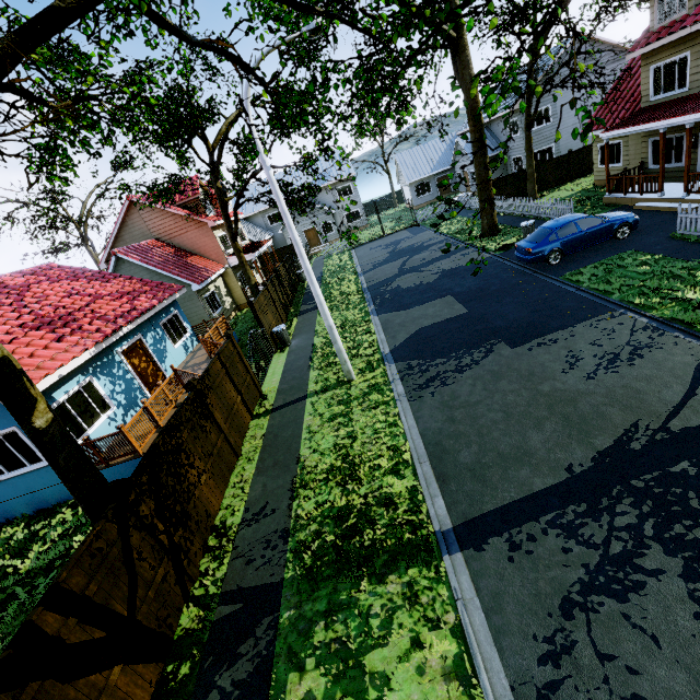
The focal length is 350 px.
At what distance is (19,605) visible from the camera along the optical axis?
7758mm

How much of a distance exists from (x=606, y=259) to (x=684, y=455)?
978 cm

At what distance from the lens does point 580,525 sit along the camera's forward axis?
5402mm

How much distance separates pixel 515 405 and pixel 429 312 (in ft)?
23.3

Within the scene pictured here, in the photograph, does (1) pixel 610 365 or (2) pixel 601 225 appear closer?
(1) pixel 610 365

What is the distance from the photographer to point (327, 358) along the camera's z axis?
1376 cm

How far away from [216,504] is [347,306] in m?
12.7

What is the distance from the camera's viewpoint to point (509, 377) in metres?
9.09

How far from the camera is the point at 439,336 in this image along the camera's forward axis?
40.8ft

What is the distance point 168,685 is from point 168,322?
578 inches

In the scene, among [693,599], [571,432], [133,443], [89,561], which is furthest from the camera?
[133,443]

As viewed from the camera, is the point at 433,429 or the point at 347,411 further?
the point at 347,411

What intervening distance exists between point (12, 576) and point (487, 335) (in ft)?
46.4

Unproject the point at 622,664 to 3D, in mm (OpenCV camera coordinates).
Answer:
(3096, 3567, 3971)

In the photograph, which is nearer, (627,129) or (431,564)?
(431,564)

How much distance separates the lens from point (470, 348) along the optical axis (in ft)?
36.1

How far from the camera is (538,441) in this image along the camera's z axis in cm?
704

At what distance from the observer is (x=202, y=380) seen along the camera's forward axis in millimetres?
9297

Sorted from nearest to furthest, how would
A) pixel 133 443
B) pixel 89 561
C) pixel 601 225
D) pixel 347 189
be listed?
pixel 89 561, pixel 133 443, pixel 601 225, pixel 347 189

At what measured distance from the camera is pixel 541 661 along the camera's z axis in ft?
13.9

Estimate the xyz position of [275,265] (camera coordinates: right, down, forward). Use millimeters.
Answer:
(-7118, -8053, 33250)

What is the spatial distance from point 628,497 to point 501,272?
1202cm

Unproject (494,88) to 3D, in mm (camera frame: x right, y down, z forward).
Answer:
(1635, -2956, 3949)
